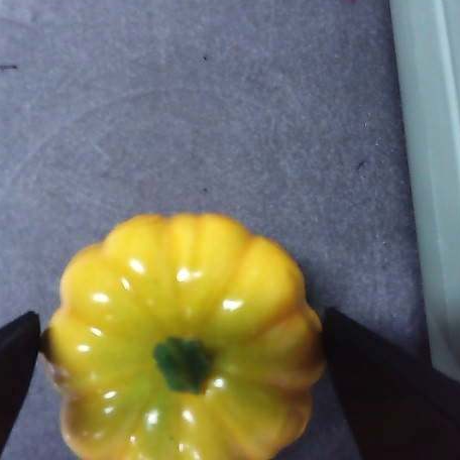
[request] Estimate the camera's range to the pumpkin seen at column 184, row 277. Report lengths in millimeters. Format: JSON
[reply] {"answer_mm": 105}
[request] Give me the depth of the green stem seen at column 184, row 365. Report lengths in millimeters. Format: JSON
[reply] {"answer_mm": 98}
